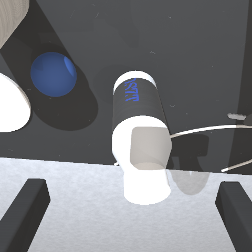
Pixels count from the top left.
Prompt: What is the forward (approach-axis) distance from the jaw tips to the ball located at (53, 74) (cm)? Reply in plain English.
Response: The along-axis distance from the fingertips to the ball located at (53, 74) works out to 10.2 cm.

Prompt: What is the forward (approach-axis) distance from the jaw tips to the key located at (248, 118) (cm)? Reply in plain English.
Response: The along-axis distance from the fingertips to the key located at (248, 118) works out to 16.6 cm.

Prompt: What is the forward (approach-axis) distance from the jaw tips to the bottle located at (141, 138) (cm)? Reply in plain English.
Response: The along-axis distance from the fingertips to the bottle located at (141, 138) works out to 5.5 cm.

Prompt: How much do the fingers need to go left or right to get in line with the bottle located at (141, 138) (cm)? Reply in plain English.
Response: The side offset from the fingertips to the bottle located at (141, 138) works out to 0.6 cm right.

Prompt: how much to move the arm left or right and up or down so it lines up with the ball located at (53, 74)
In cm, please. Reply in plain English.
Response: Aiming the tool tip at the ball located at (53, 74) without moving forward requires 6.6 cm left and 2.6 cm up.

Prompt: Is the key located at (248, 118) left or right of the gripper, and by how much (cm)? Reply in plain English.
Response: The lateral shift required before the jaws line up with the key located at (248, 118) is 14.3 cm right.

